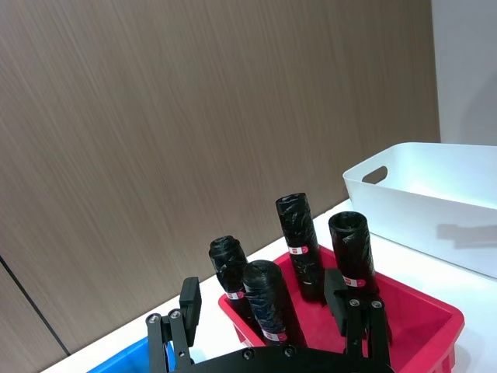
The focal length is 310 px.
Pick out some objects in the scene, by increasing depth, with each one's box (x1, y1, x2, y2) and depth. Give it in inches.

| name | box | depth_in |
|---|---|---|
| black plastic bag roll | [243, 260, 307, 347] | 11.3 |
| black plastic bag roll | [328, 211, 379, 293] | 12.6 |
| red plastic basket | [219, 246, 464, 373] | 13.1 |
| black plastic bag roll | [209, 235, 262, 337] | 14.6 |
| white plastic bin | [343, 143, 497, 278] | 16.3 |
| black plastic bag roll | [276, 193, 325, 302] | 16.6 |

